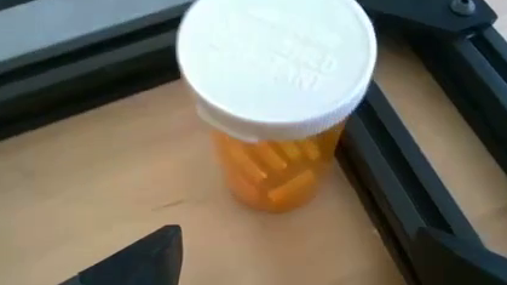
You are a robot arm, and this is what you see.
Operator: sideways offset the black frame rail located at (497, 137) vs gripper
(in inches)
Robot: 3.0 in to the right.
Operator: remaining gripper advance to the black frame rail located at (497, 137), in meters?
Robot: 0.044 m.
